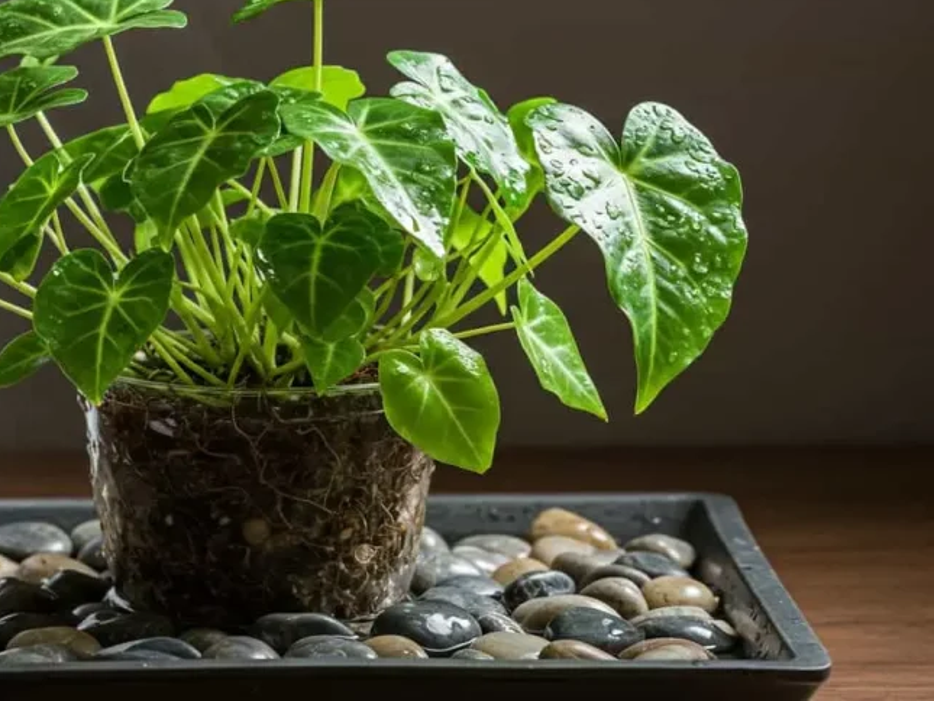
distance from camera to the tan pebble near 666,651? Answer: 40.6 in.
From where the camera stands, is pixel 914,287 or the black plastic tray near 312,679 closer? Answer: The black plastic tray near 312,679.
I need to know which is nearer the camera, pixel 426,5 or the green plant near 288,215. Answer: The green plant near 288,215.
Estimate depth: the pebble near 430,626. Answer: 41.2 in.
